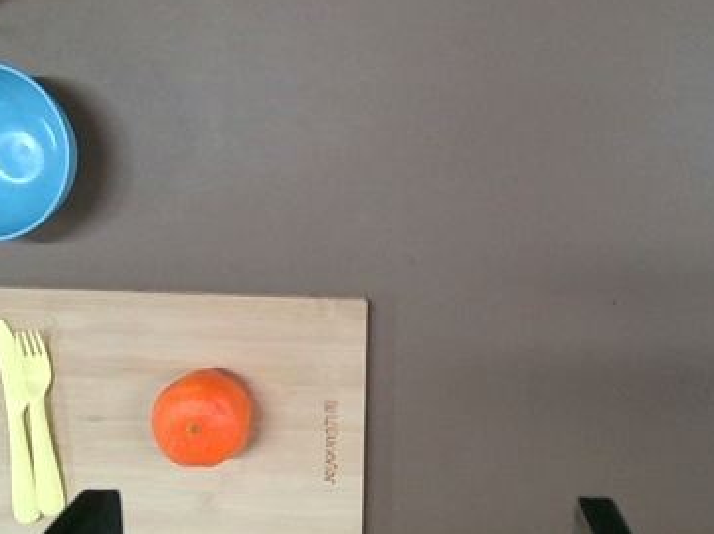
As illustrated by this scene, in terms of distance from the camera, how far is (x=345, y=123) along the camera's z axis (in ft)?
2.026

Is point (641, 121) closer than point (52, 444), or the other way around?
point (641, 121)

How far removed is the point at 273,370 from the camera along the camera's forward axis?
63.1 centimetres

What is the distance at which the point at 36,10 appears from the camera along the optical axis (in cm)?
62.8

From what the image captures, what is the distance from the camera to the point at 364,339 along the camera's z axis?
2.039 ft

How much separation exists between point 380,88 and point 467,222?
0.129 metres

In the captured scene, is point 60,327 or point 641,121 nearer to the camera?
point 641,121

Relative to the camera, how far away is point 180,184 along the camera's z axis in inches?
24.95

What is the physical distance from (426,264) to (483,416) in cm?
13.6

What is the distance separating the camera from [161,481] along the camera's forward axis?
65.1cm

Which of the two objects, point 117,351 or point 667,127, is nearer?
point 667,127

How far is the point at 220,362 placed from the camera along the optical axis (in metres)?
0.634

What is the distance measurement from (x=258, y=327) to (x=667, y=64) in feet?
1.279

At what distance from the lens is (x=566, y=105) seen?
602 millimetres

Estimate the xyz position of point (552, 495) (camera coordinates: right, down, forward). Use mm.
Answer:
(164, 191, 637)

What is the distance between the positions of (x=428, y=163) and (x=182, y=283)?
0.225 m

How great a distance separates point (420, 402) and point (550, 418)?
0.357 feet

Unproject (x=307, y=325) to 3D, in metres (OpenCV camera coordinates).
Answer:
(-0.039, 0.047, 0.624)

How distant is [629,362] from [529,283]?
0.349ft

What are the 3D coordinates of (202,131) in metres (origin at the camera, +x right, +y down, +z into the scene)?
(-0.124, -0.110, 0.628)

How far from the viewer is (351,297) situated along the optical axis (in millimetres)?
632
